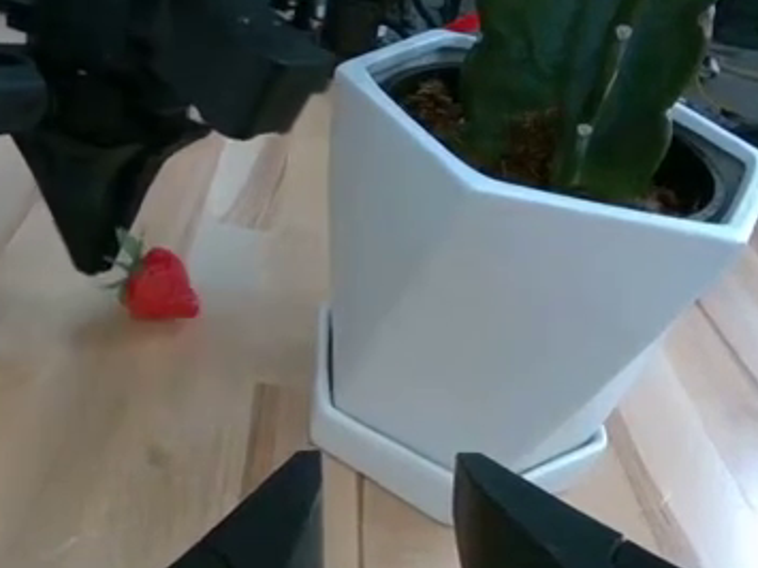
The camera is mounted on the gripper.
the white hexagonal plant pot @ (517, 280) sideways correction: right 3.7 centimeters
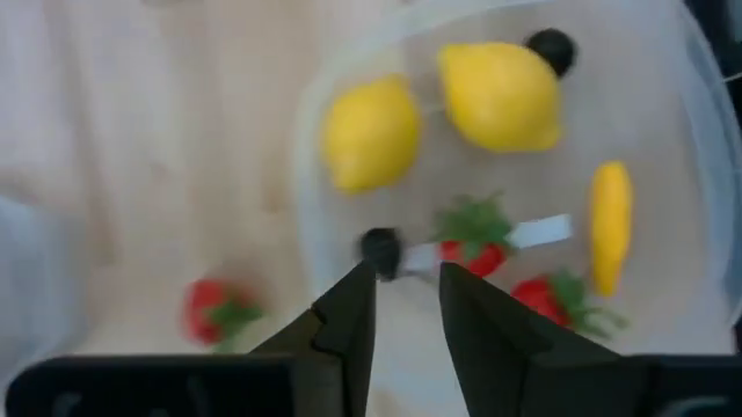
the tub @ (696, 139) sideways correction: right 15.2 centimeters
